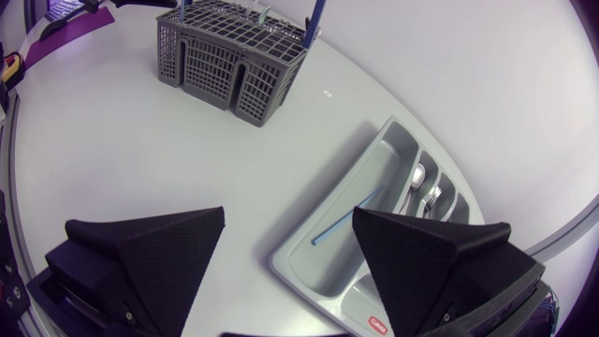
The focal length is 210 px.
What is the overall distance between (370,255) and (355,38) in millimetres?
673

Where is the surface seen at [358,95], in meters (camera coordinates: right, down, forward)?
(0.170, -0.157, 0.499)

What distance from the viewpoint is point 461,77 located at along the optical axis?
0.426 m

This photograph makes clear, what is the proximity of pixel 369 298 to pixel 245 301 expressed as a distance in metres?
0.157

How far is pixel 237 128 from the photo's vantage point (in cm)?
30.4

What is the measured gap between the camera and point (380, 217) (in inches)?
3.22

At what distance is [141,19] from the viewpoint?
1.305 ft

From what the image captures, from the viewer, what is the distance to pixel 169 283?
5.7 cm

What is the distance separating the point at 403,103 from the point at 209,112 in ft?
1.880

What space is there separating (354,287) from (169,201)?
0.247 m

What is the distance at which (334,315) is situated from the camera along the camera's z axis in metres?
0.172

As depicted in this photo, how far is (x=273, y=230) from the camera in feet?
0.792

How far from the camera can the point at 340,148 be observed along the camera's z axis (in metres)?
0.361

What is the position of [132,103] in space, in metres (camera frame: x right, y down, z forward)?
(-0.249, -0.085, 0.259)

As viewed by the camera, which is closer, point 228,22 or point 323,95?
point 228,22

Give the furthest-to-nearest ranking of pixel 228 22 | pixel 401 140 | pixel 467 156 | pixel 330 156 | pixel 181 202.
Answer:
pixel 467 156, pixel 401 140, pixel 330 156, pixel 228 22, pixel 181 202

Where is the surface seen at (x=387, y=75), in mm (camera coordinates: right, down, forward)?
(301, -259, 585)

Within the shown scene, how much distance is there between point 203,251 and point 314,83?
1.404 feet

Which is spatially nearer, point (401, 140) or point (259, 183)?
point (259, 183)

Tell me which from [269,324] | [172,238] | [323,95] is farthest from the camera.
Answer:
[323,95]

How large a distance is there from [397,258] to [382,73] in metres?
0.655

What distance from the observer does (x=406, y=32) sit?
1.540ft
